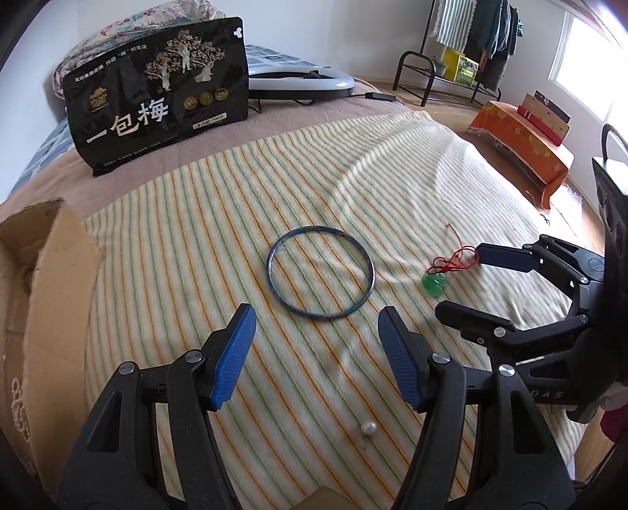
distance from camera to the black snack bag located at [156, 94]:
19.0 centimetres
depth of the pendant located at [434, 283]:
15.8 centimetres
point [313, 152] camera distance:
23.4 centimetres
